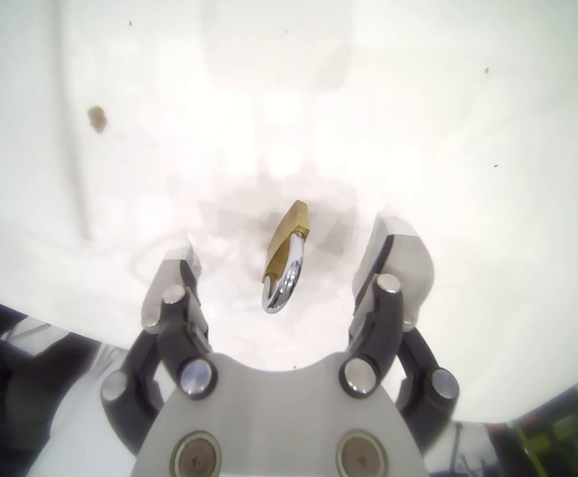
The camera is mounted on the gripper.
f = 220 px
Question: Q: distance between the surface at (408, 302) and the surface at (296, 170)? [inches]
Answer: Straight-line distance, the surface at (408, 302) to the surface at (296, 170): 3.4in.

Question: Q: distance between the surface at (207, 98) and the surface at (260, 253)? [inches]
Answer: Straight-line distance, the surface at (207, 98) to the surface at (260, 253): 3.9in.

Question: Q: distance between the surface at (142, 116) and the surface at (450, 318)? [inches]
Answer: Straight-line distance, the surface at (142, 116) to the surface at (450, 318): 10.7in.

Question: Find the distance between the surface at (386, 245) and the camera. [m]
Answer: The z-distance from the camera to the surface at (386, 245) is 0.087m.

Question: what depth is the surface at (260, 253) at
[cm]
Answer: From the lens, the surface at (260, 253) is about 15.7cm away.

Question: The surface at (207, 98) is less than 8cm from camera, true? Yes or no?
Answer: no

